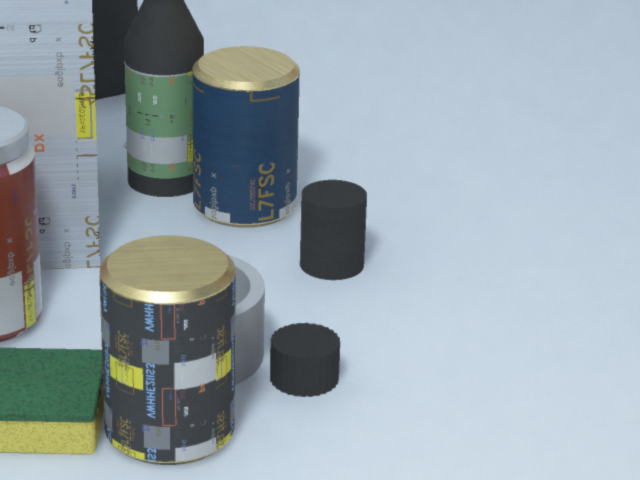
Q1. Tell which is farther away: the cylinder located at 333,229 or the can located at 168,348. Use a full sentence.
A1. Comparing how far the cylinder located at 333,229 and the can located at 168,348 are from the camera, the farther is the cylinder.

Q2. Estimate the camera's range to the cap located at 304,359. Give it in cm. Round it. Use a full sentence.
A2. The cap located at 304,359 lies at roughly 106cm from the camera.

Q3. Find the depth of the spot at 50,107. Give it in cm. Round it. Tell me briefly.
A3. From the lens, the spot at 50,107 is about 115cm away.

Q4. which is nearer, the spot at 355,254 or the spot at 522,63
Use a full sentence.
A4. Of the spot at 355,254 and the spot at 522,63, the lower depth value goes to the spot at 355,254.

